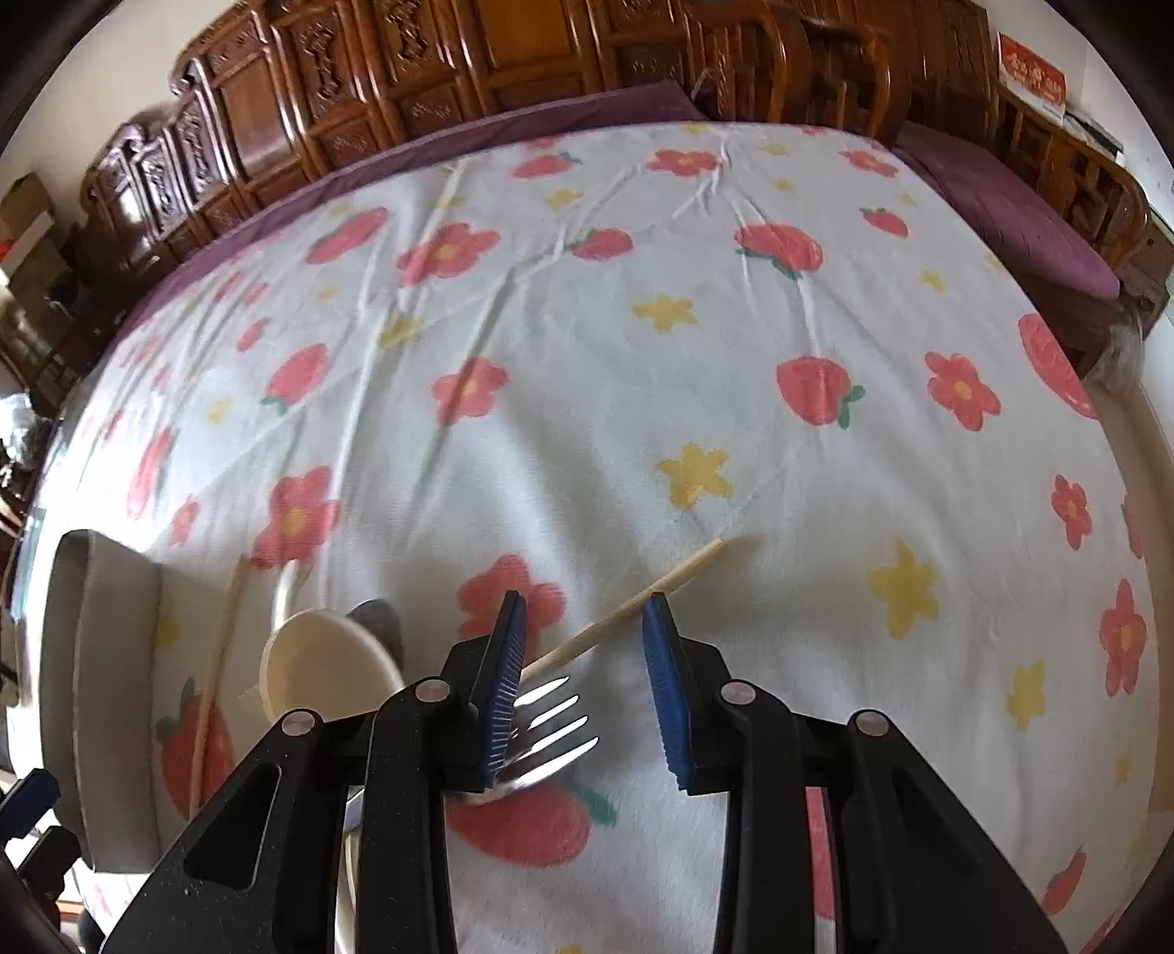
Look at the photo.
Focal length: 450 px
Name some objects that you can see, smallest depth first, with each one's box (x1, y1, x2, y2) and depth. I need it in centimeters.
silver fork: [343, 676, 599, 832], 12.2 cm
wooden chopstick: [521, 538, 727, 682], 13.3 cm
metal spoon: [343, 598, 404, 832], 14.6 cm
purple seat cushion: [118, 81, 707, 339], 72.9 cm

